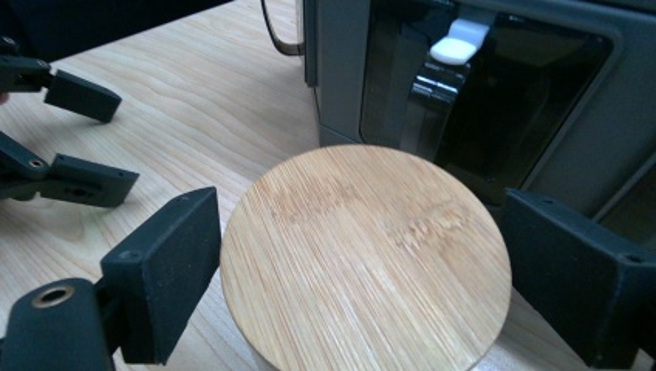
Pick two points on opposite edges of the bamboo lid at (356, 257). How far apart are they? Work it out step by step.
Physical size ≈ 5.9 cm
Edges: (222, 257), (506, 257)
Size in the image = 506 - 222 = 284 px
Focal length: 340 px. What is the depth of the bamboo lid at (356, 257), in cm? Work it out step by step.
Depth = focal length * physical size / size in the image = 340 * 5.9 / 284 = 7.1 cm
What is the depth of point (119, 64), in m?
0.29
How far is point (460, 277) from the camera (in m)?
0.07
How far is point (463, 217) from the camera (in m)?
0.08
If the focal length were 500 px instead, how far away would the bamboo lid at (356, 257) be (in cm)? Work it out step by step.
Depth = focal length * physical size / size in the image = 500 * 5.9 / 284 = 10.4 cm
